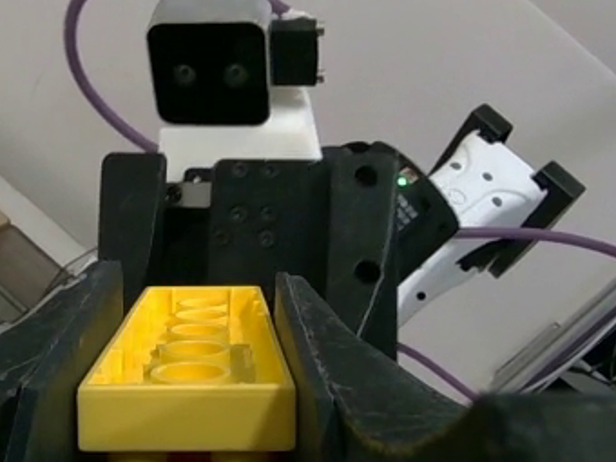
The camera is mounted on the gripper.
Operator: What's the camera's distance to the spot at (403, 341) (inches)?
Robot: 35.9 in
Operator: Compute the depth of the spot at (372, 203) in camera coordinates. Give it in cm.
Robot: 22.4 cm
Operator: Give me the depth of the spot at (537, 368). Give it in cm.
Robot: 85.7 cm
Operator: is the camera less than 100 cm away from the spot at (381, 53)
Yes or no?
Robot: yes
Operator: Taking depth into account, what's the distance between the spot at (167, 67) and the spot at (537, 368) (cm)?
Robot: 71.8 cm
